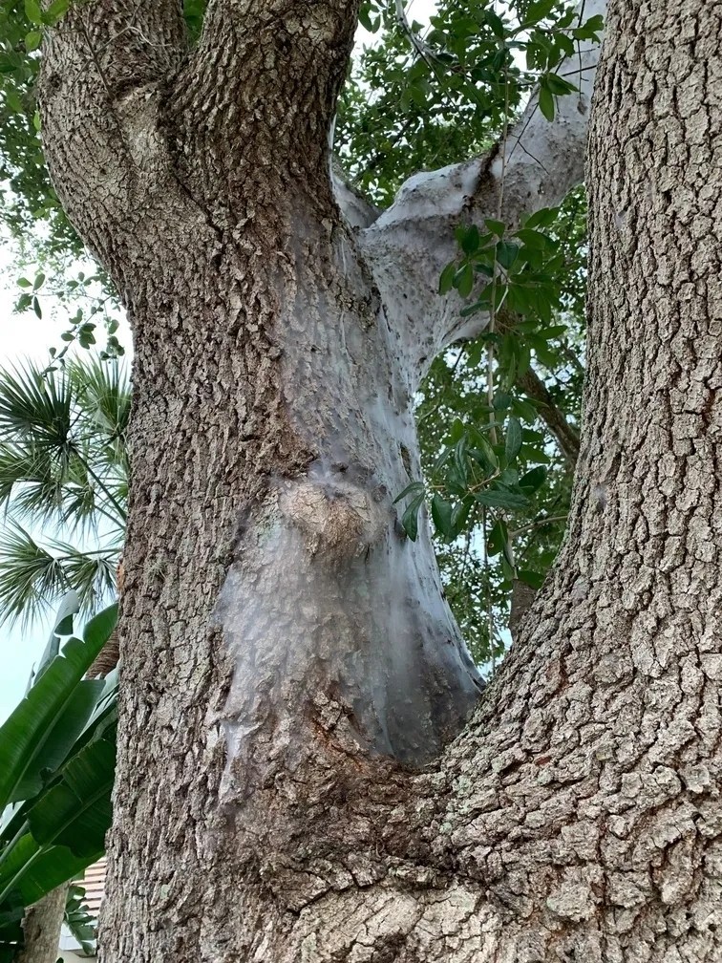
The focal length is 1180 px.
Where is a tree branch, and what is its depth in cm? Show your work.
Pixel: (552, 416)
Opposite edges: (526, 372), (576, 463)
Span in the image = sqrt((576 - 526)^2 + (463 - 372)^2) = 104 px
Physical span: about 24.8 cm
Distance from the camera = focal length * physical span / span in the image = 1180 * 24.8 / 104 = 281.4 cm
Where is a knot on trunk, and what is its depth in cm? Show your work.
Pixel: (335, 516)
Opposite edges: (280, 498), (383, 532)
Span in the image = sqrt((383 - 280)^2 + (532 - 498)^2) = 108 px
Physical span: about 13.1 cm
Distance from the camera = focal length * physical span / span in the image = 1180 * 13.1 / 108 = 143.1 cm
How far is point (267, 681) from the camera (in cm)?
133.6
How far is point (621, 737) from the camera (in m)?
1.187
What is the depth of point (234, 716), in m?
1.324
